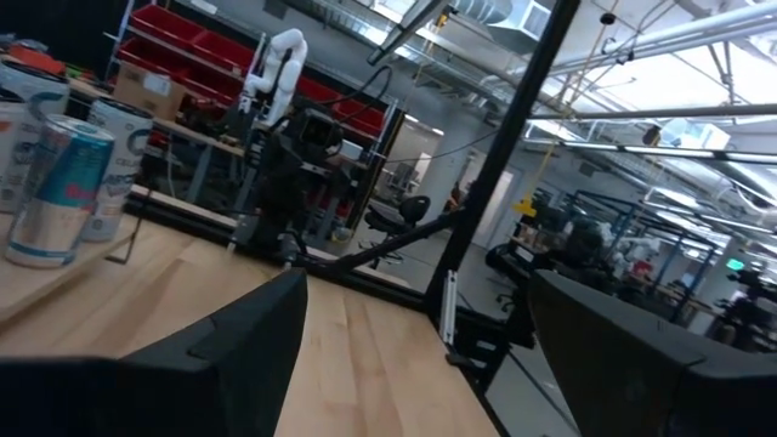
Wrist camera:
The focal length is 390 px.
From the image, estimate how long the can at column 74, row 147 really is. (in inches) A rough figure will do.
5 inches.

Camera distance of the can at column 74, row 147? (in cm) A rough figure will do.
34 centimetres.

